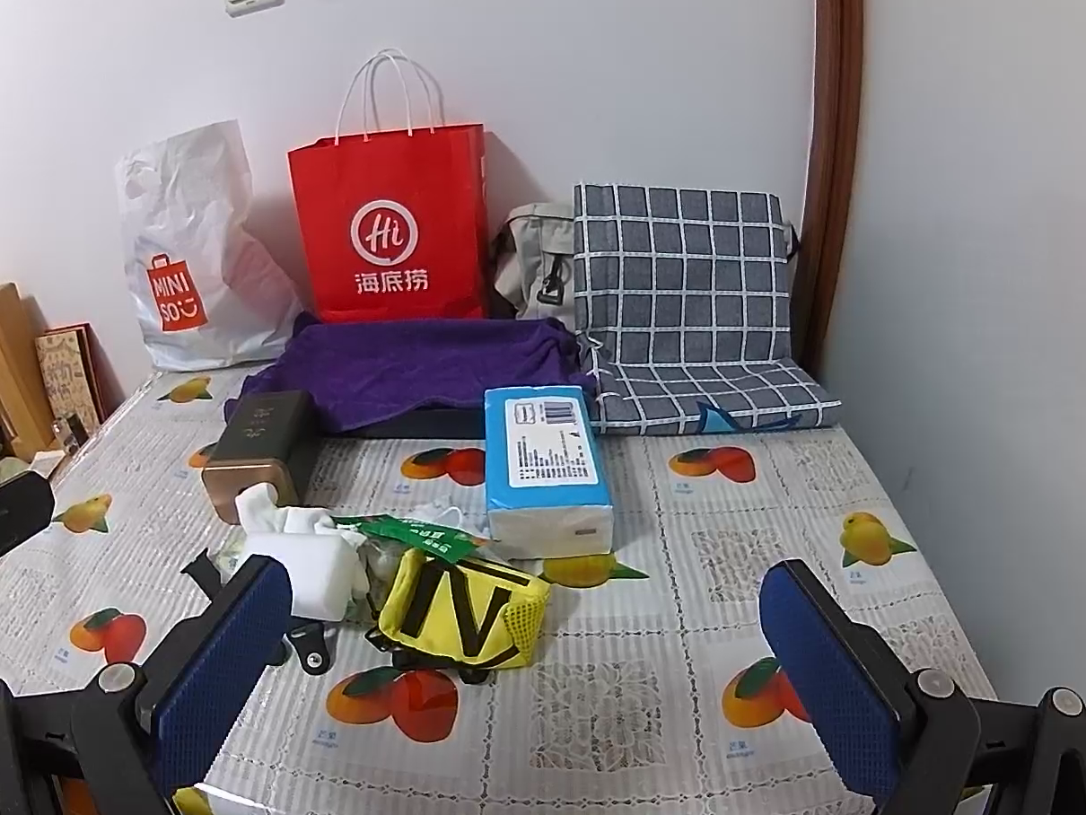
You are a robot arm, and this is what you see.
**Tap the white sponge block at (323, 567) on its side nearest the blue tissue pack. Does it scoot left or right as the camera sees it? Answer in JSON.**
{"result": "left"}

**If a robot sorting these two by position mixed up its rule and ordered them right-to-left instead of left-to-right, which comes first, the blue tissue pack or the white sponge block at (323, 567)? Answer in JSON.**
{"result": "the blue tissue pack"}

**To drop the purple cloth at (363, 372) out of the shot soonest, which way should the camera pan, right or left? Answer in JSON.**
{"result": "right"}

